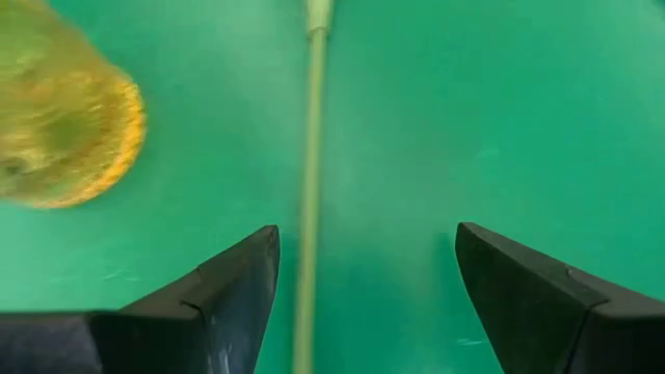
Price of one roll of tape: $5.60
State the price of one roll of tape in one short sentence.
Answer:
One roll of tape costs $5.60.
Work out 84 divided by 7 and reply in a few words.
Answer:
It's 12.
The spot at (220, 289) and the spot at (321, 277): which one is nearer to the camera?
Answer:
spot at (220, 289)
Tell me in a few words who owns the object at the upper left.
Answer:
Can't tell from the photo.
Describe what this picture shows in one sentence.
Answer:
Two black gripper fingers are over a green surface with a thin, pale yellow-green stick between them and a blurry, see-through yellow-orange object at the upper left.
